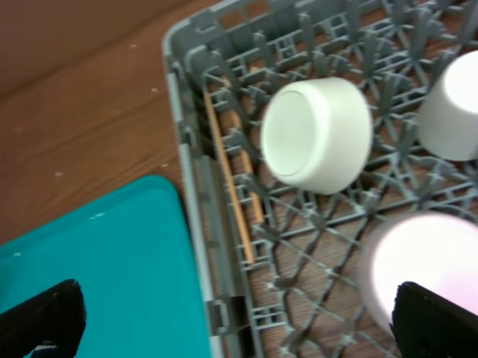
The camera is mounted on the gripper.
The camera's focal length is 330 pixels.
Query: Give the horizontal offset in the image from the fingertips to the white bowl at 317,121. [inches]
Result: 2.6 inches to the right or so.
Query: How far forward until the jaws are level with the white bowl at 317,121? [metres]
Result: Roughly 0.202 metres.
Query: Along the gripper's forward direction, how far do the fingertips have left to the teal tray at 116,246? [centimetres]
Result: About 30.2 centimetres along the axis.
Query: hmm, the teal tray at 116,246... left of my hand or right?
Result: My answer: left.
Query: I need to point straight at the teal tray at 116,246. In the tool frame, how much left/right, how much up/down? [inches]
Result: The gripper should go 6.8 inches to the left and 8.0 inches down.
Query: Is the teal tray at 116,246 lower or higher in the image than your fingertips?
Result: The teal tray at 116,246 is higher in the image.
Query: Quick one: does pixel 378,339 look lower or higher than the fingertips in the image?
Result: In the image, pixel 378,339 appears lower than the fingertips.
